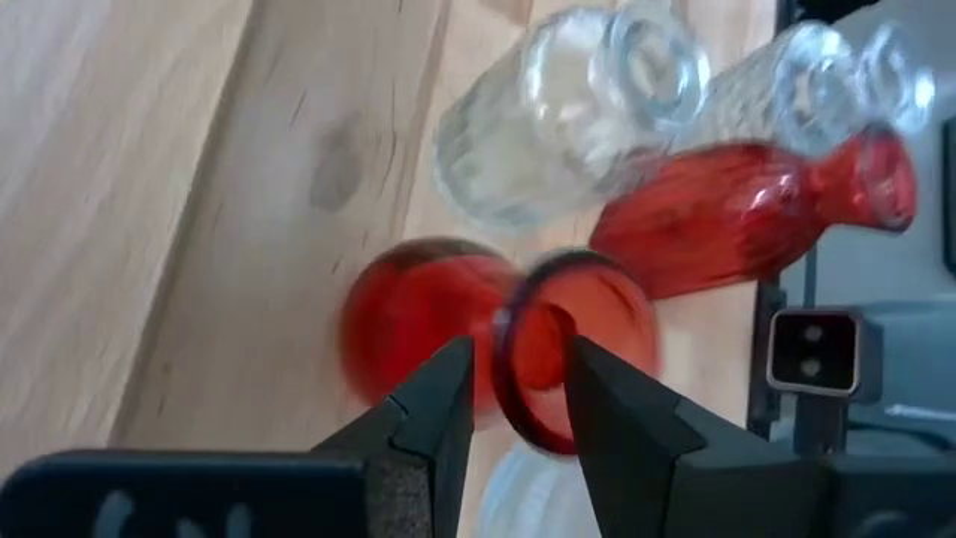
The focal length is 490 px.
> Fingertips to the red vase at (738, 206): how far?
~12.3 centimeters
